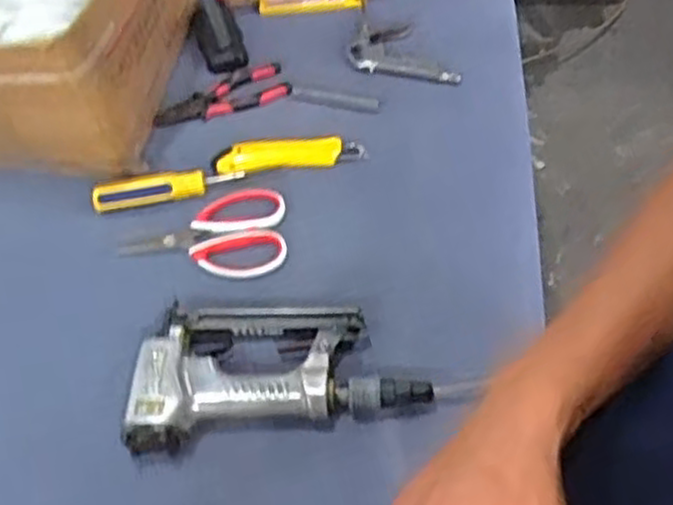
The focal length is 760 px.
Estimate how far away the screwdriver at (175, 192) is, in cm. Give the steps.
Opposite edges: (90, 200), (246, 174)
Real size across the line of sight ≈ 16.5 cm
Apparent size = √((246 - 90)² + (200 - 174)²) = 158 px
Distance from the camera = focal length × real size / apparent size = 760 × 16.5 / 158 = 79.4 cm
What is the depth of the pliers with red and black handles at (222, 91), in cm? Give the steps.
Opposite edges: (157, 126), (286, 84)
Real size across the line of sight ≈ 15.4 cm
Apparent size = √((286 - 157)² + (126 - 84)²) = 136 px
Distance from the camera = focal length × real size / apparent size = 760 × 15.4 / 136 = 86.1 cm
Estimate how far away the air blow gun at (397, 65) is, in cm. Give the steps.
Opposite edges: (346, 56), (459, 73)
Real size across the line of sight ≈ 13.6 cm
Apparent size = √((459 - 346)² + (73 - 56)²) = 114 px
Distance from the camera = focal length × real size / apparent size = 760 × 13.6 / 114 = 90.7 cm
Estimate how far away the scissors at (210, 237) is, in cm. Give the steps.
Opposite edges: (118, 252), (288, 248)
Real size across the line of sight ≈ 17.1 cm
Apparent size = √((288 - 118)² + (252 - 248)²) = 170 px
Distance from the camera = focal length × real size / apparent size = 760 × 17.1 / 170 = 76.4 cm
